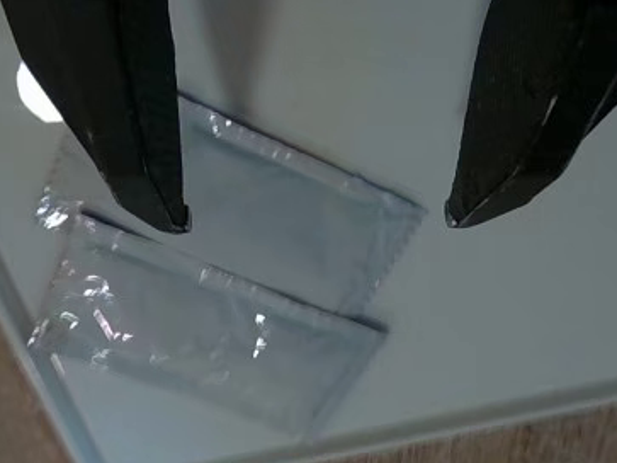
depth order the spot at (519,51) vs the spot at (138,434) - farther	spot at (138,434)
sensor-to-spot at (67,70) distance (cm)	7.1
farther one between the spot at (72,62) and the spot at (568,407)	spot at (568,407)
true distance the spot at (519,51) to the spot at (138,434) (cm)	14.7
